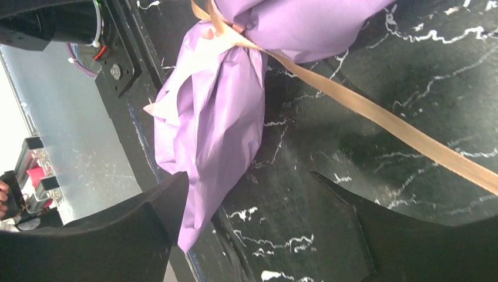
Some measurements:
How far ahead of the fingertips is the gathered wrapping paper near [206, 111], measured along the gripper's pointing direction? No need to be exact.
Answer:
Approximately 0.03 metres
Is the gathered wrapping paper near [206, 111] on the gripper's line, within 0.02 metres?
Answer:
Nope
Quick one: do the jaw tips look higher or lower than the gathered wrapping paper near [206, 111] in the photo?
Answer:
Lower
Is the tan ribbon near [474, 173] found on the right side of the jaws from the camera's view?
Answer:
Yep
